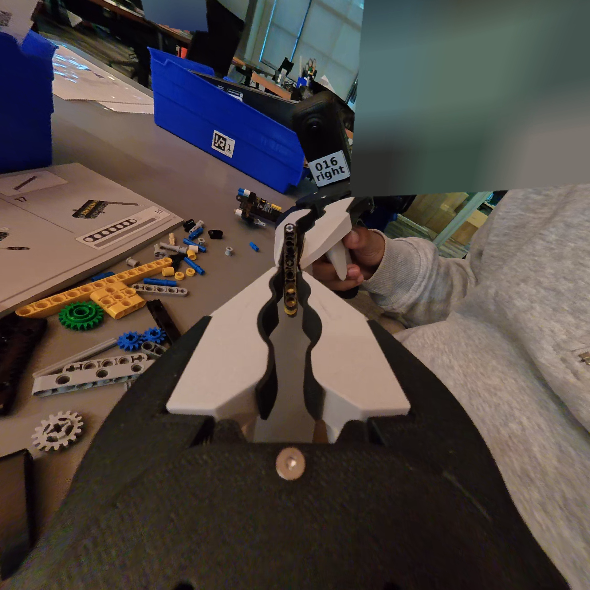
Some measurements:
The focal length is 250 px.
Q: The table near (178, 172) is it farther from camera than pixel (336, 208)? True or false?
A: true
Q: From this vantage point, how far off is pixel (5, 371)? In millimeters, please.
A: 121 mm
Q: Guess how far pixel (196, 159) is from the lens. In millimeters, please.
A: 422 mm
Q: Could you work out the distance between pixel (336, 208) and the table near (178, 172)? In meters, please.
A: 0.275 m
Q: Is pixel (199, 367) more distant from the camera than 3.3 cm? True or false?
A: true
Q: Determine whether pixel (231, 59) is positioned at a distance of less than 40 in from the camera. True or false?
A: false
